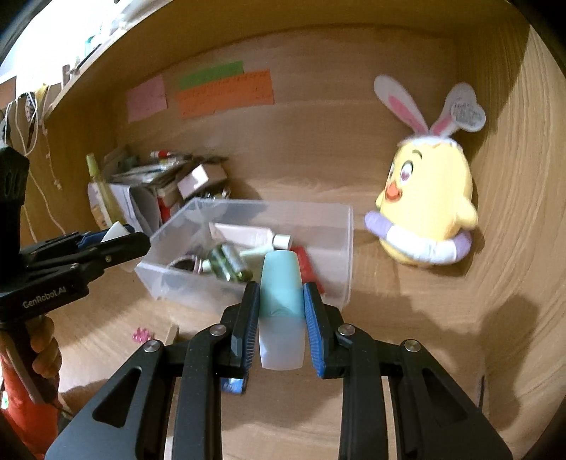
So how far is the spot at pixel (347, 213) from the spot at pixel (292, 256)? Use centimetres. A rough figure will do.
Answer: 18
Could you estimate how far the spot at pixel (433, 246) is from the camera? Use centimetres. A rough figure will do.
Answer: 19
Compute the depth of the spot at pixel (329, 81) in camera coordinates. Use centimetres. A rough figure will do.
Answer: 28
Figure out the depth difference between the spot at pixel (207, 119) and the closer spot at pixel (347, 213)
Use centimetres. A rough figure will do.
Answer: 8
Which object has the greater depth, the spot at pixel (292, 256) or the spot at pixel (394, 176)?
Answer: spot at pixel (394, 176)
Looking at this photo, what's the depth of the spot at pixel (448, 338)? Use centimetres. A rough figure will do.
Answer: 17
